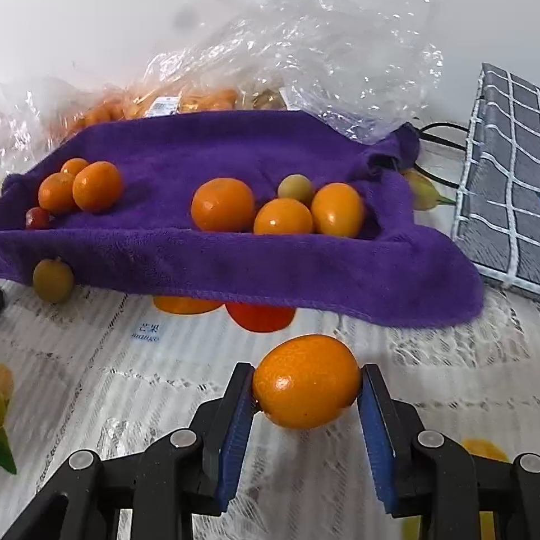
Q1. If the robot clears objects from right to left in the image, which does it pick first, the orange kumquat seen at (307, 381) or the small red fruit seen at (37, 218)?
A1. The orange kumquat

Q2. If the picture were mirrored vertically, on which side of the small red fruit seen at (37, 218) would the orange kumquat seen at (307, 381) show up, left or right?
A2. Right

Q3. When handing tools across in bottom-to-top image order, which of the small red fruit seen at (37, 218) or the orange kumquat seen at (307, 381) passes over last?
A3. The small red fruit

